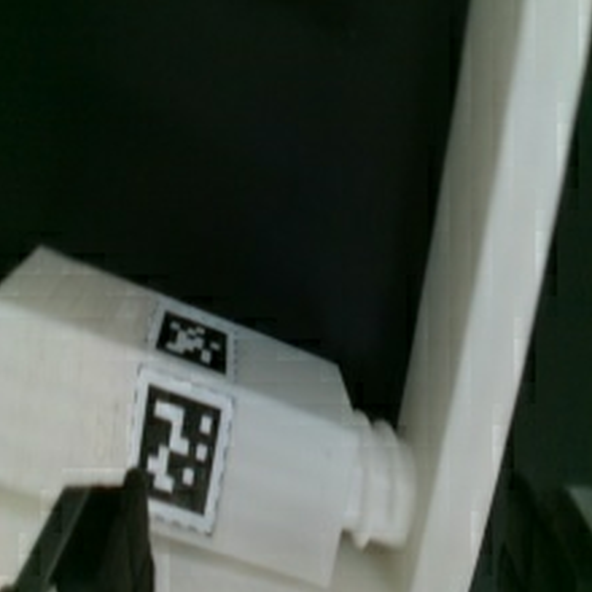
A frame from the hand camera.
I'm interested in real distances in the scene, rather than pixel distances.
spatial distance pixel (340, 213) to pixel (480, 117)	2 inches
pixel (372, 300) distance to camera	6 inches
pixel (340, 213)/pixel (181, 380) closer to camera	Pixel (181, 380)
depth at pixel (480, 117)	5 inches
